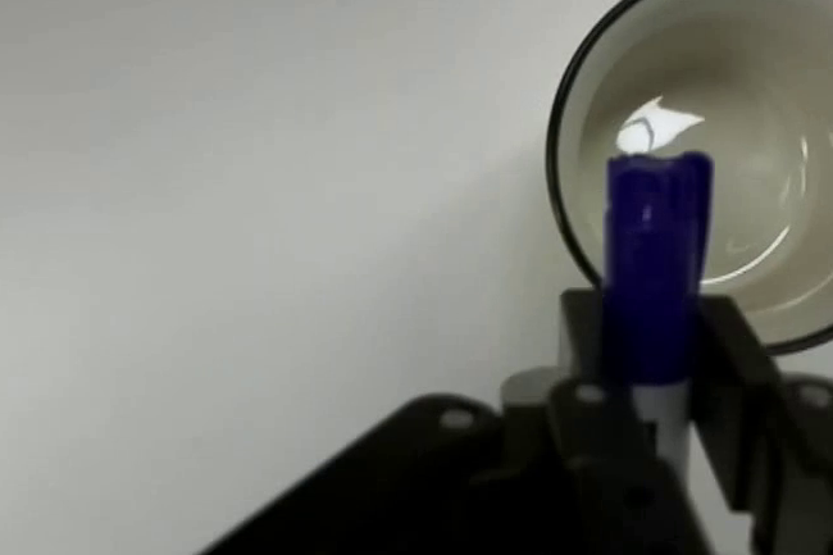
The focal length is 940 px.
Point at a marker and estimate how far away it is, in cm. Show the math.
Position in the image: (659, 200)
Edge pixels: (604, 312), (695, 316)
Size in the image = sqrt((695 - 604)^2 + (316 - 312)^2) = 91 px
Actual size ≈ 1.5 cm
Depth = focal length * actual size / size in the image = 940 * 1.5 / 91 = 15.5 cm
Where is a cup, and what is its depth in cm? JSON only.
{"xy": [750, 66], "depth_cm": 28.6}
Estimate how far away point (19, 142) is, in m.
0.33
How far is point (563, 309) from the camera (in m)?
0.17
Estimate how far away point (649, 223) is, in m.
0.15
